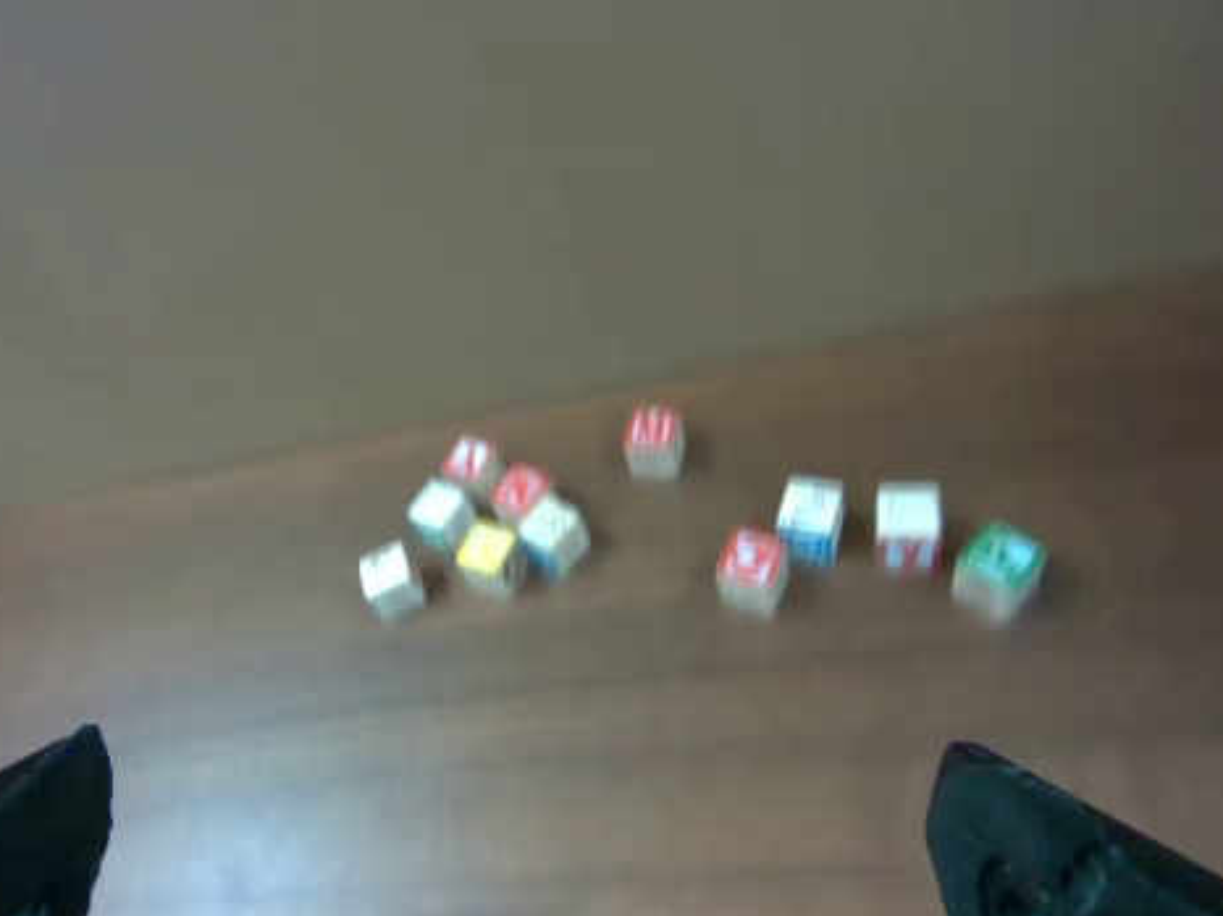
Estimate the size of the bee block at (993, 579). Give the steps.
Actual span ~ 4.3 cm
Edges: (977, 608), (1020, 533)
Apparent span = sqrt((1020 - 977)**2 + (608 - 533)**2) = 86 px
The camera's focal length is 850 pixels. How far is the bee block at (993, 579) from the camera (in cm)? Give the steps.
Depth = focal length * actual span / apparent span = 850 * 4.3 / 86 = 42.5 cm
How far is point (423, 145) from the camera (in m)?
0.471
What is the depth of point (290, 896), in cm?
44.7
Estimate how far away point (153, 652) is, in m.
0.585
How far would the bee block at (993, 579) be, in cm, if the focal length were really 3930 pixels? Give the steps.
Depth = focal length * actual span / apparent span = 3930 * 4.3 / 86 = 196.5 cm
